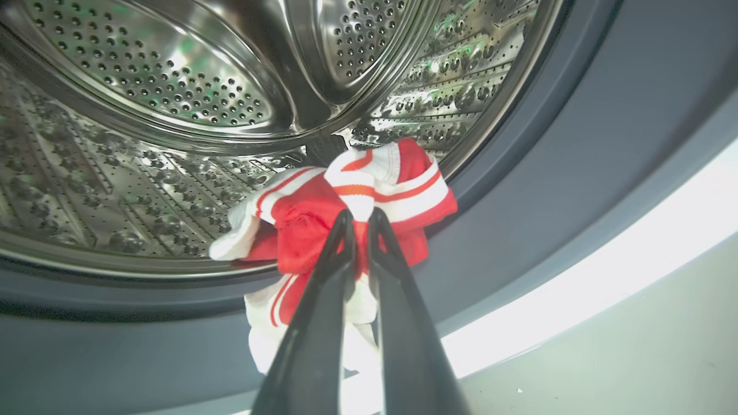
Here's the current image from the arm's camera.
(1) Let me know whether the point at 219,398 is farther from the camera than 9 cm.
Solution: Yes
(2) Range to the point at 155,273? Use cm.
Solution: 17.8 cm
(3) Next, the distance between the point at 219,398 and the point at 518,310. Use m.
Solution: 0.188 m
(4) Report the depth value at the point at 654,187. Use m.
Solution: 0.112 m
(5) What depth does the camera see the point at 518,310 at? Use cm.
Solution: 18.5 cm
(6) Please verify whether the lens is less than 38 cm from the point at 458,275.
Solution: Yes
